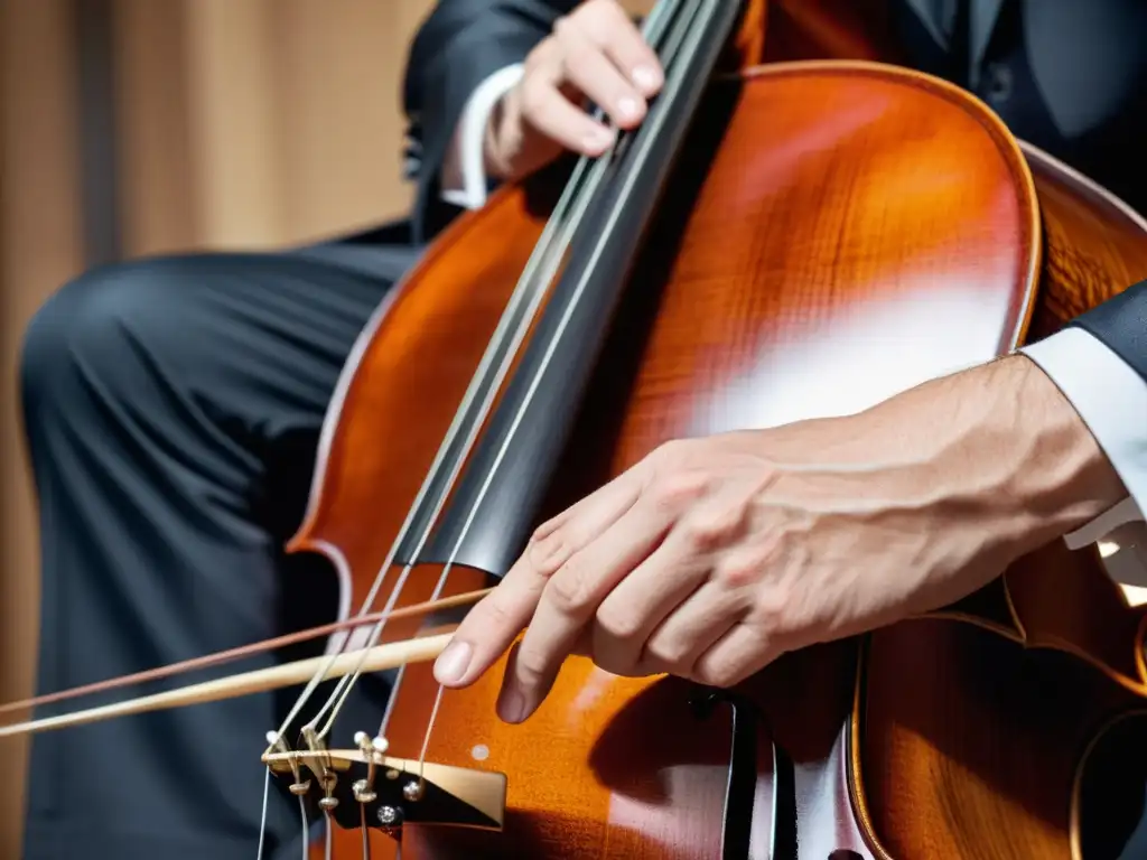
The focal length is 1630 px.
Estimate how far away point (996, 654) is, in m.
0.512
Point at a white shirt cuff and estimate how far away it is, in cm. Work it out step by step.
Position in the image: (474, 141)
Opposite edges: (455, 204), (499, 68)
Size in pixels = √((499 - 455)² + (204 - 68)²) = 143 px
True size ≈ 7.5 cm
Depth = focal length × true size / size in pixels = 1630 × 7.5 / 143 = 85.5 cm
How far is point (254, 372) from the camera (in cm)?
72.2
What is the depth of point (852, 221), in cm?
56.1
